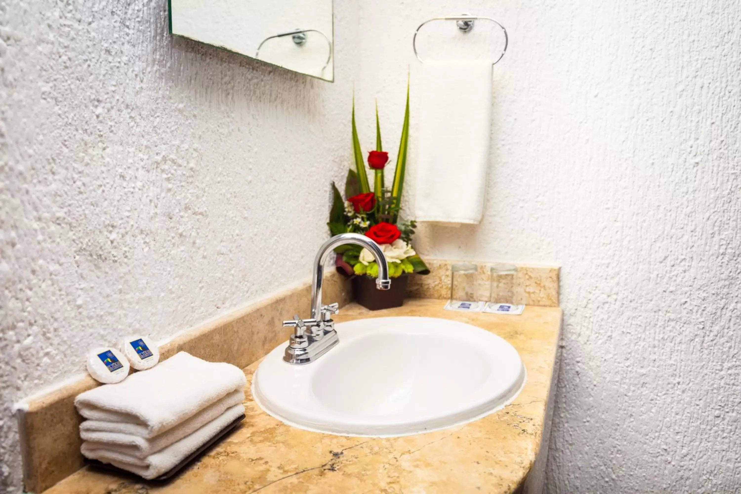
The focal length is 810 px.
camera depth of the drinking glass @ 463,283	1.7 m
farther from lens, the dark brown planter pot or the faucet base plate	the dark brown planter pot
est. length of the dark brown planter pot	0.1 m
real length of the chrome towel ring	0.2 m
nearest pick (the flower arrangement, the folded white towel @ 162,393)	the folded white towel
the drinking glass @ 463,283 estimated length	0.1 m
